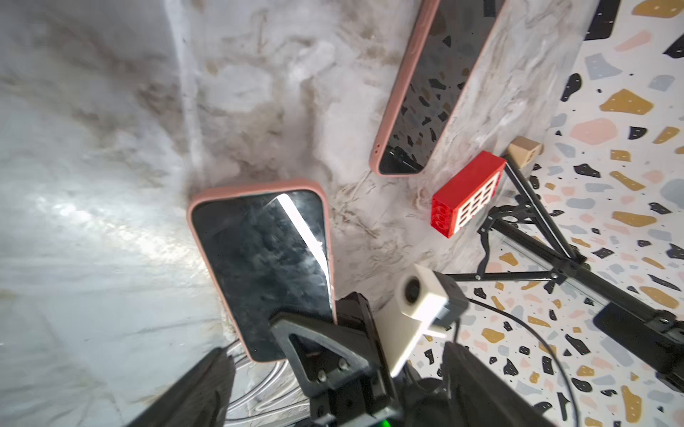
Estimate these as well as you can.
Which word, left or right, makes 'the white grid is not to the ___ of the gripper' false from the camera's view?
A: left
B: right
B: right
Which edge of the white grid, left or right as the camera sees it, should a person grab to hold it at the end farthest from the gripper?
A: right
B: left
A: right
